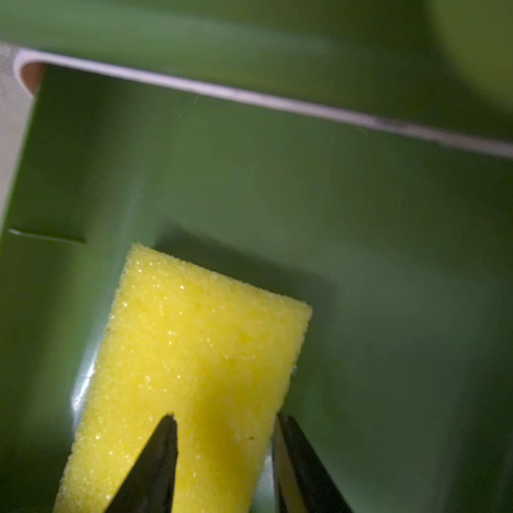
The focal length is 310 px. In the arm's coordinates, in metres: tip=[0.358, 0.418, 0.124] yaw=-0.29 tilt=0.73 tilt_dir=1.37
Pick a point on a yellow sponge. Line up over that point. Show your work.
Yellow sponge: pixel (201, 336)
Going straight down, the gripper lands at: (231, 432)
Gap right in the image ≈ -0.011 m
Gap up in the image ≈ 0.030 m
Image right, in the arm's axes = (cos(yaw), sin(yaw)) = (cos(-0.29), sin(-0.29)) = (0.958, -0.286)
Image up, in the arm's axes = (-sin(yaw), cos(yaw)) = (0.286, 0.958)
Move = gap right × image right + gap up × image up = -0.011 × (0.958, -0.286) + 0.030 × (0.286, 0.958) = (-0.002, 0.032) m
Goal = tip + move = (0.358, 0.418) + (-0.002, 0.032) = (0.356, 0.450) m
Distance to move = √((-0.002)² + 0.032²) = 0.032 m
Lined up already (within 0.02 m)? 0.032 ≥ 0.02, so no
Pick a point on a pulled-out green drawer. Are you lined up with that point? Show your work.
Pulled-out green drawer: pixel (125, 160)
Going straight down, the gripper lands at: (231, 432)
Gap right in the image ≈ -0.044 m
Gap up in the image ≈ 0.096 m
Image right, in the arm's axes = (cos(yaw), sin(yaw)) = (cos(-0.29), sin(-0.29)) = (0.958, -0.286)
Image up, in the arm's axes = (-sin(yaw), cos(yaw)) = (0.286, 0.958)
Move = gap right × image right + gap up × image up = -0.044 × (0.958, -0.286) + 0.096 × (0.286, 0.958) = (-0.015, 0.105) m
Goal = tip + move = (0.358, 0.418) + (-0.015, 0.105) = (0.343, 0.523) m
Distance to move = √((-0.015)² + 0.105²) = 0.106 m
Lined up (within 0.02 m)? 0.106 ≥ 0.02, so no
